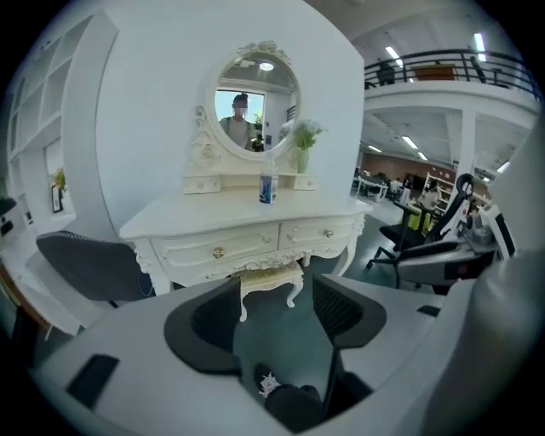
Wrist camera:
Prompt: Point column 256, row 315 is how far from the camera?
Response: 71.8 centimetres

Prompt: The dressing table at column 197, row 224 is how far from the camera?
Response: 29.9 centimetres

Prompt: Point column 189, row 128 is how far from the camera?
Response: 48.3 centimetres

Prompt: Point column 305, row 161 is how far from the camera?
Response: 65.0 centimetres

Prompt: Point column 373, row 164 is how far from the camera?
Response: 453.0 centimetres

